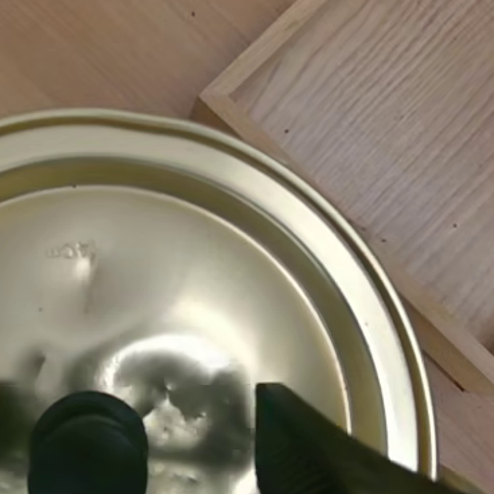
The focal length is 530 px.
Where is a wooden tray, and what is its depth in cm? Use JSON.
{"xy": [423, 85], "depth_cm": 21.5}
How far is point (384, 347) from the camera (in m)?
0.136
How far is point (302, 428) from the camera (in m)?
0.091
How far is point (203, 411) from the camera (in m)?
0.130
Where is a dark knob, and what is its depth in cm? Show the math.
Location: (88, 451)
Endpoints: (30, 465), (147, 465)
Size in pixels = 147 − 30 = 117 px
Actual size ≈ 2.3 cm
Distance = focal length × actual size ÷ size in pixels = 530 × 2.3 ÷ 117 = 10.4 cm
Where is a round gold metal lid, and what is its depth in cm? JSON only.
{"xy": [43, 257], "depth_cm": 13.4}
